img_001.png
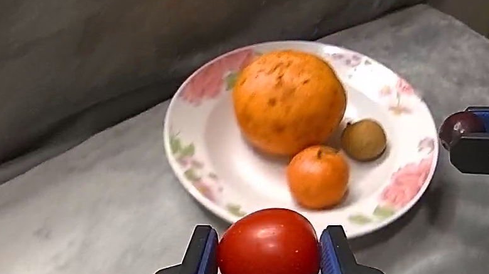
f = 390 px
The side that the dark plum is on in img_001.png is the right.
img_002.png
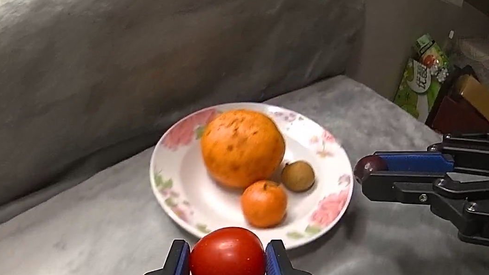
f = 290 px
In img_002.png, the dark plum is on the right.
